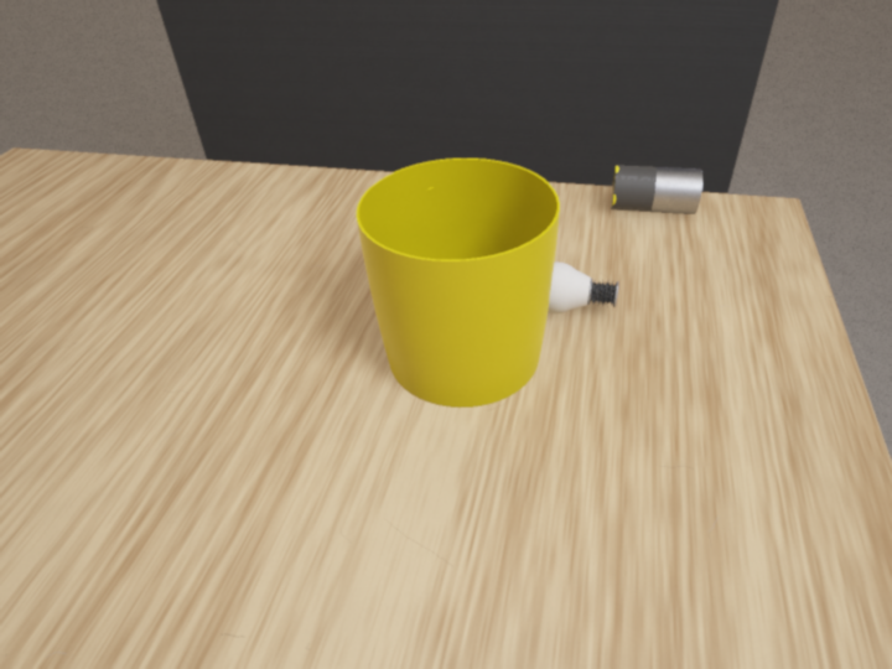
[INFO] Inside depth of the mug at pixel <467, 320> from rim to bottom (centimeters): 9 centimetres
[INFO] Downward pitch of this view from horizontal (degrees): 41 deg
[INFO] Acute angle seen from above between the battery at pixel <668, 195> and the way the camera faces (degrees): 76 deg
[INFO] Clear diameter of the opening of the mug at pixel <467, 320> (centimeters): 10 centimetres
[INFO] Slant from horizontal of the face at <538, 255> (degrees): 89 deg
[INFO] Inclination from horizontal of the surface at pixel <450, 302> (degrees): 88 deg
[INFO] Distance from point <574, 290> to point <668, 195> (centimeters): 14 centimetres
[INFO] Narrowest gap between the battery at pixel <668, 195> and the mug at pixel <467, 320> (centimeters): 14 centimetres
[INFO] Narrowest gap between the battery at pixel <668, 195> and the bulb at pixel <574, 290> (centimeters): 10 centimetres
